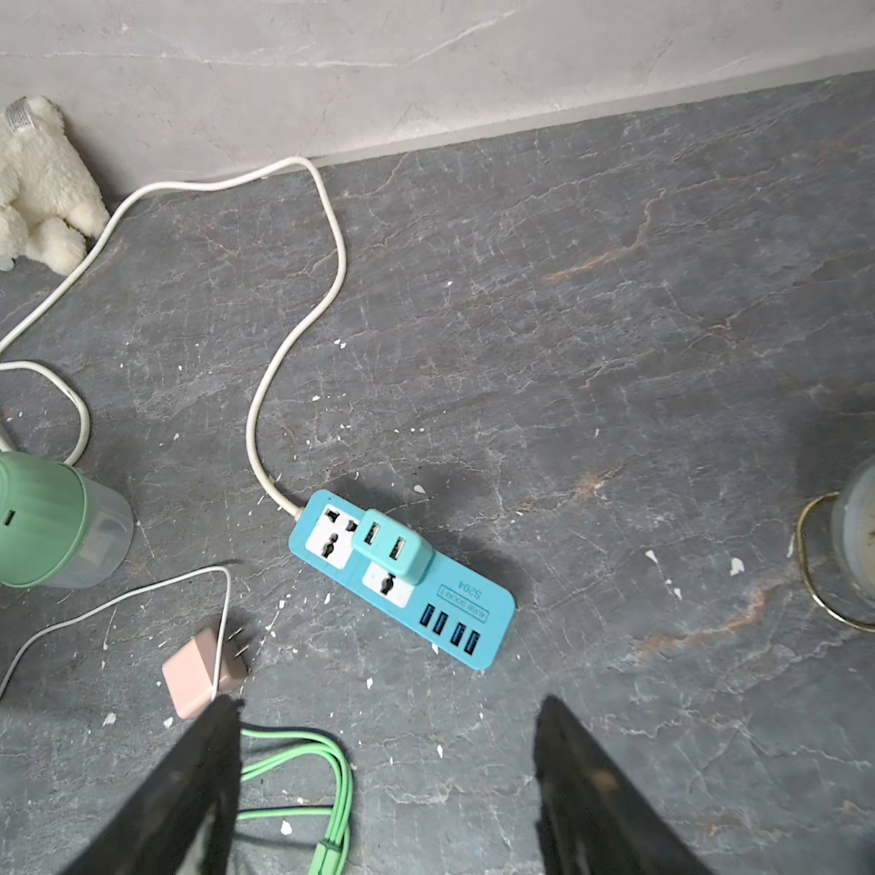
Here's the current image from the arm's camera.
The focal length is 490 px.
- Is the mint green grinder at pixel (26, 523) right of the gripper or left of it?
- Left
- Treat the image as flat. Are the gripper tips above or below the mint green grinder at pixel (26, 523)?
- Below
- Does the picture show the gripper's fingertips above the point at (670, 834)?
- Yes
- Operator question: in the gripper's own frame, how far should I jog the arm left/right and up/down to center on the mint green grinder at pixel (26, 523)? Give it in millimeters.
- Left by 248 millimeters, then down by 107 millimeters
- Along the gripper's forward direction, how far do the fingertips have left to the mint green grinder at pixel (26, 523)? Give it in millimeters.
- 206 millimeters
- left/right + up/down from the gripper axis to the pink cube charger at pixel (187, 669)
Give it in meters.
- Left by 0.145 meters, then down by 0.199 meters
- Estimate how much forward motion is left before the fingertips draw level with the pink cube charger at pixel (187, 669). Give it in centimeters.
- 17.5 centimeters
